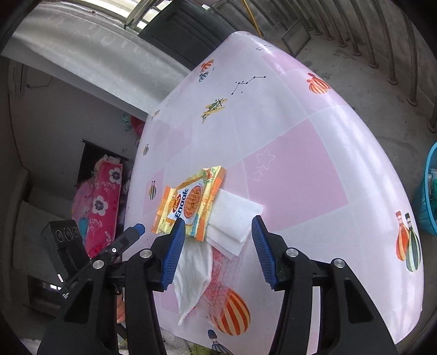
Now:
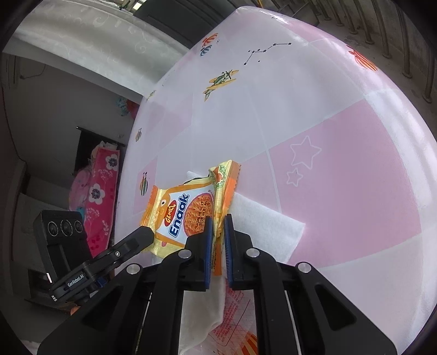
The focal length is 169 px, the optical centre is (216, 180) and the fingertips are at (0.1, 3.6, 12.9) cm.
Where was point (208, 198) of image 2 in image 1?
[198, 189]
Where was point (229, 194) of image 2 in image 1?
[215, 187]
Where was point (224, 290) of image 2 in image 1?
[211, 256]
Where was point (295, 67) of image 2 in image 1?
[265, 96]
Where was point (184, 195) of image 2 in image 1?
[185, 189]
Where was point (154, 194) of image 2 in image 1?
[167, 192]
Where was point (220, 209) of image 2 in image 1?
[207, 196]
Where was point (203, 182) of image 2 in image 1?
[196, 177]
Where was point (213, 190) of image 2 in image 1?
[203, 183]
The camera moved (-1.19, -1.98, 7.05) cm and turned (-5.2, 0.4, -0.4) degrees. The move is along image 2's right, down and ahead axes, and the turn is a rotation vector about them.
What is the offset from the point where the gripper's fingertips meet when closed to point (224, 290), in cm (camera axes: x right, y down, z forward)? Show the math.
In image 1: (211, 256)
Lens distortion: too large to triangulate
Estimated depth ≈ 12.5 cm
Right of the camera ≈ 0.7 cm
Down from the camera ≈ 9.7 cm
From the fingertips = (right, down, depth) − fingertips = (0.7, 9.7, 12.5) − (0.1, 3.6, 12.9) = (0.6, 6.1, -0.4) cm
Would the fingertips close on that exact spot? no
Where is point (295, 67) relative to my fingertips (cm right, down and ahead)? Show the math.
In image 1: (265, 96)
Lens distortion: too large to triangulate
Estimated depth ≈ 13.3 cm
Right of the camera ≈ 8.3 cm
Down from the camera ≈ -11.9 cm
From the fingertips = (right, down, depth) − fingertips = (8.3, -11.9, 13.3) − (0.1, 3.6, 12.9) = (8.2, -15.5, 0.4) cm
Would the fingertips close on that exact spot? no
